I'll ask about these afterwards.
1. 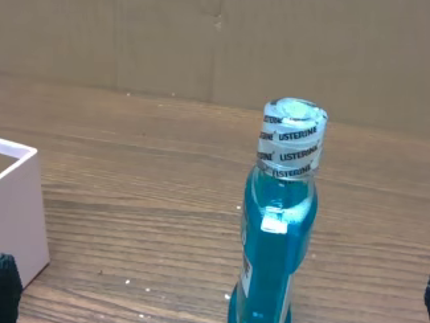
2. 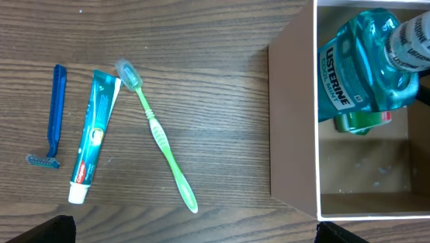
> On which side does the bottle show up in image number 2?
right
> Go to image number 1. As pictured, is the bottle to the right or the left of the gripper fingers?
right
